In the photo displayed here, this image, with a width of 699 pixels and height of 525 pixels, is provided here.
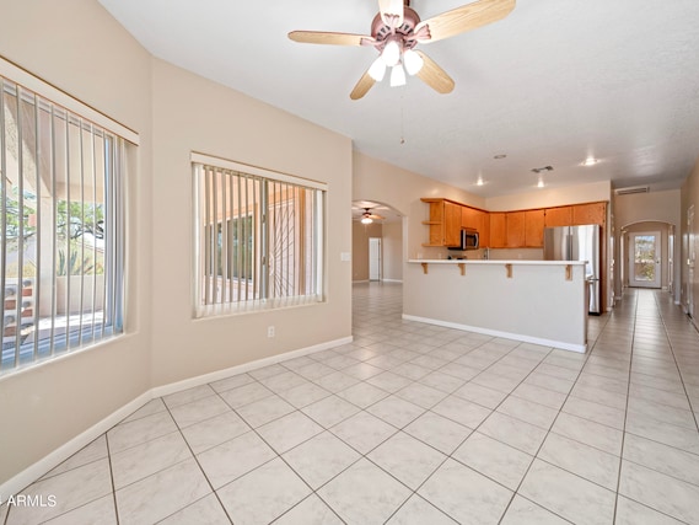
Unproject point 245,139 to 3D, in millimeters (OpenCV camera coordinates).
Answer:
(-1038, -1236, 2965)

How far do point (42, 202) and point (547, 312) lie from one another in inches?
195

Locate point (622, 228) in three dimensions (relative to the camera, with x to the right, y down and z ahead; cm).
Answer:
(729, -92, 741)

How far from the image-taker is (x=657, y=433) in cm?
184

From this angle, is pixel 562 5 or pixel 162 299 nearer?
pixel 562 5

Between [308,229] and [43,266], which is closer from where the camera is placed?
[43,266]

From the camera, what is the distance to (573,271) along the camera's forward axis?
3.57 meters

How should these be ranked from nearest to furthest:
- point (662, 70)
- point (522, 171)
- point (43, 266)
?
point (43, 266)
point (662, 70)
point (522, 171)

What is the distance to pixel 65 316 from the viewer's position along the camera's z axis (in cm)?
188

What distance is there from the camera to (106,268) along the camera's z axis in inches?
84.7

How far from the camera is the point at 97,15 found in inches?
77.2

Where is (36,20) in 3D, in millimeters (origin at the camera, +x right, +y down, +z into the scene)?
(-1674, -1299, 1632)

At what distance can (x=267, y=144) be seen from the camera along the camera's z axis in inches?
123

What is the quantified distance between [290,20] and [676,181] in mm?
8152

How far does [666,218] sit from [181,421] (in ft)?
33.2

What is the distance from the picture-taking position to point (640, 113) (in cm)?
306

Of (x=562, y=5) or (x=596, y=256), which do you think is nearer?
(x=562, y=5)

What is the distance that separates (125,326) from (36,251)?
2.67 feet

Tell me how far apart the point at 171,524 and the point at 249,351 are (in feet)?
5.74

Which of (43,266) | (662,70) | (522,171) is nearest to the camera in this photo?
(43,266)

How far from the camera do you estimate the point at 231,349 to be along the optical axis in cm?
290

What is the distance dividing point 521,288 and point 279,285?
3312 mm

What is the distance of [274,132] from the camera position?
3199mm
